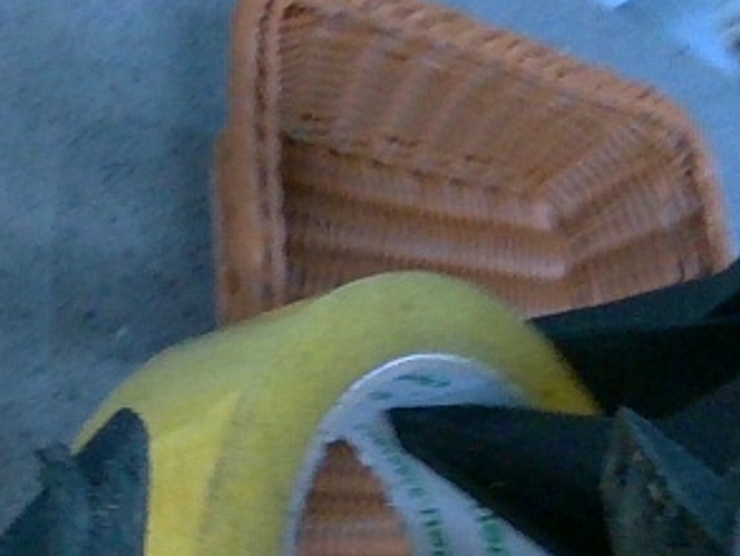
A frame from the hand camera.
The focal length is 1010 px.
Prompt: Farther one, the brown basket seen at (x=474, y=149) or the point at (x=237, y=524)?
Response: The brown basket seen at (x=474, y=149).

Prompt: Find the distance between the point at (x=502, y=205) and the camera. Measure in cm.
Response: 44.8 centimetres.

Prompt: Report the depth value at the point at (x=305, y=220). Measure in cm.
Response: 36.8 centimetres.

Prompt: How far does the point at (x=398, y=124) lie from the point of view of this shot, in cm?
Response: 39.3 centimetres.

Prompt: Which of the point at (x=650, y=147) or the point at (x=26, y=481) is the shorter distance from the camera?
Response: The point at (x=26, y=481).

